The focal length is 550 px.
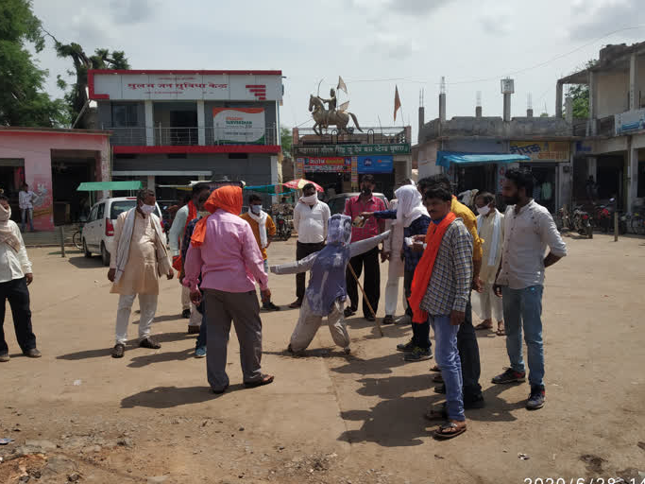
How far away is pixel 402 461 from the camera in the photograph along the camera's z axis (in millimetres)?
3309

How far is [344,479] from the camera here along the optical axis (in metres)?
3.12

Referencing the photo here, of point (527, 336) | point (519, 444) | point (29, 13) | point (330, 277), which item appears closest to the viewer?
point (519, 444)

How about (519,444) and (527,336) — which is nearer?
(519,444)

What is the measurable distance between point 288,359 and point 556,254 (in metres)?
2.73

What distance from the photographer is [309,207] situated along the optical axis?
776 centimetres

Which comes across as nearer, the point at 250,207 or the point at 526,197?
the point at 526,197

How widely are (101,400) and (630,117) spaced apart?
77.5 ft

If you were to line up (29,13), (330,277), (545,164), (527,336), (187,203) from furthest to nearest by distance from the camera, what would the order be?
1. (29,13)
2. (545,164)
3. (187,203)
4. (330,277)
5. (527,336)

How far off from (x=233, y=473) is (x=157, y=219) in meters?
3.48

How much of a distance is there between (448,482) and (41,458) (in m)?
2.44

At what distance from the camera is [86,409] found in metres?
4.22

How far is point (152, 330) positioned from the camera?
684cm

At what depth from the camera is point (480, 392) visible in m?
4.11

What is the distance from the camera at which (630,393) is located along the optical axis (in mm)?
4296

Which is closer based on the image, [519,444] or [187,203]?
[519,444]

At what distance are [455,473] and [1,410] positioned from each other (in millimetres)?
3382

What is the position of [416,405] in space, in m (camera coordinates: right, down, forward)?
(0.73, 1.25, 4.21)

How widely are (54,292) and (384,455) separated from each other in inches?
323

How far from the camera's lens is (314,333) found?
18.3 ft

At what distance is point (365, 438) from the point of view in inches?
144

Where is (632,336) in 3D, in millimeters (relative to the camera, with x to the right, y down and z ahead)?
(3422, 1038, 5986)

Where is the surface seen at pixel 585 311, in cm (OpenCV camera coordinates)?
(351, 93, 725)
